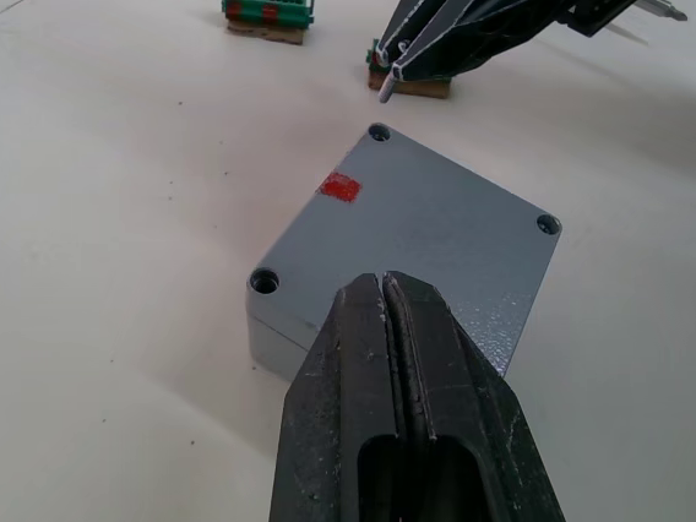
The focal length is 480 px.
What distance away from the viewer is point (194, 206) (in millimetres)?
202

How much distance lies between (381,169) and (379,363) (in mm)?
100

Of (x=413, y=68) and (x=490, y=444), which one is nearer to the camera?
(x=490, y=444)

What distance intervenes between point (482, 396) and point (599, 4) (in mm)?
147

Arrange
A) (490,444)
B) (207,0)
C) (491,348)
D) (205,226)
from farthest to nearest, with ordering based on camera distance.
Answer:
(207,0) > (205,226) > (491,348) > (490,444)

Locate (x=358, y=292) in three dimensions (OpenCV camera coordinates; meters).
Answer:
(0.002, 0.005, 0.082)

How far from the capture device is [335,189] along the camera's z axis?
14.9cm

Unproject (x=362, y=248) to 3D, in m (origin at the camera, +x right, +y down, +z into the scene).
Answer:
(0.004, -0.004, 0.141)

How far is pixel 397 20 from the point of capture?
0.14 meters

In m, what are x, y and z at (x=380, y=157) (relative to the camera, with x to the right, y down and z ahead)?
(0.011, -0.034, 0.158)

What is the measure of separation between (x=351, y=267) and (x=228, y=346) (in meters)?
0.06

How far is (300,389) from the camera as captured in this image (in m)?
0.07

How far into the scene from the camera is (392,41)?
0.454ft

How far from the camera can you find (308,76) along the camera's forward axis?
0.831ft

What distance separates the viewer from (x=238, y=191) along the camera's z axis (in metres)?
0.21

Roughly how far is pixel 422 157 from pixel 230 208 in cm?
8.6

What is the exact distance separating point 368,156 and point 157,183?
0.331ft

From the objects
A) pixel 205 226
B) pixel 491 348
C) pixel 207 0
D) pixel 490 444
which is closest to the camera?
pixel 490 444

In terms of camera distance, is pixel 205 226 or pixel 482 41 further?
pixel 205 226

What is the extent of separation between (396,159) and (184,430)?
11.3 centimetres

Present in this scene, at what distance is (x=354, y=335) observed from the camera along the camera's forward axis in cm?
7.1

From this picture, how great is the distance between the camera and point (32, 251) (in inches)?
7.17
